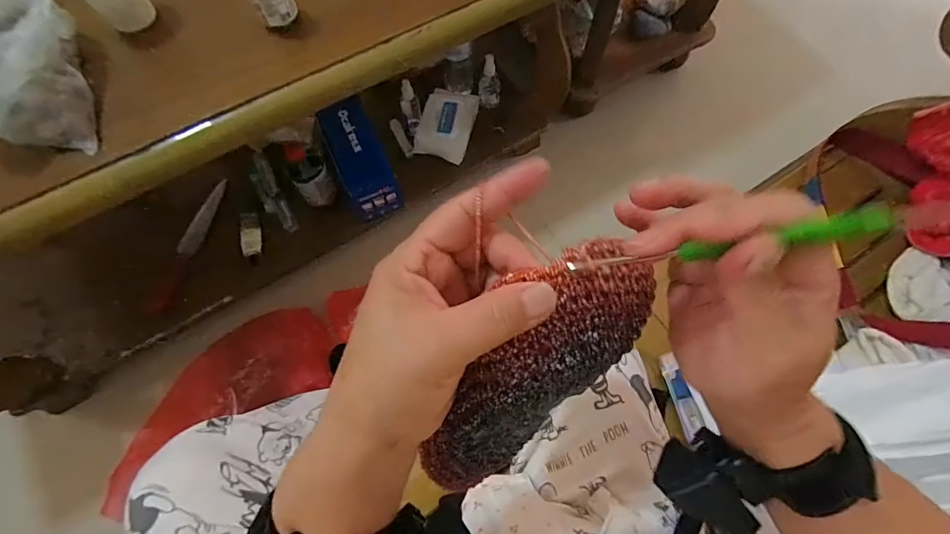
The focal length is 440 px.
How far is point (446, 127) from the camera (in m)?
0.891
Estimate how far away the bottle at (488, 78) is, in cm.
88.7
